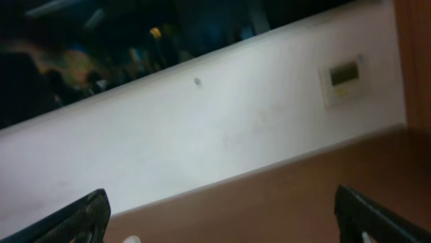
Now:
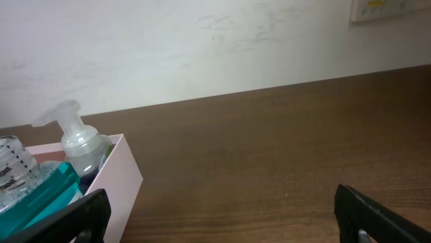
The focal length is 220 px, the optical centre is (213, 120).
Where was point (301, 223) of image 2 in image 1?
out of view
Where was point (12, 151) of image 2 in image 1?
out of view
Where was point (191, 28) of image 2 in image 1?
[199, 130]
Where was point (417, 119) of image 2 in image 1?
[395, 189]
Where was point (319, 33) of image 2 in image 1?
[302, 117]
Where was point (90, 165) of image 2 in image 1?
out of view
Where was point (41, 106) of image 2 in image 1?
hidden
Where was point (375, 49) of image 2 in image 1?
[350, 121]
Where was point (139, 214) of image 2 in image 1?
out of view
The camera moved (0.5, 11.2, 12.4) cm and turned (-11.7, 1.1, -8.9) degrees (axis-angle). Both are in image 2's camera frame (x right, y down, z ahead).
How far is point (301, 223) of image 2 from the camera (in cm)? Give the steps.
Same point in image 1: out of view, so can't triangulate
Depth ≈ 25.6 cm
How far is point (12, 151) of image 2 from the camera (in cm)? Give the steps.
Same point in image 1: out of view, so can't triangulate
Depth ≈ 17.3 cm
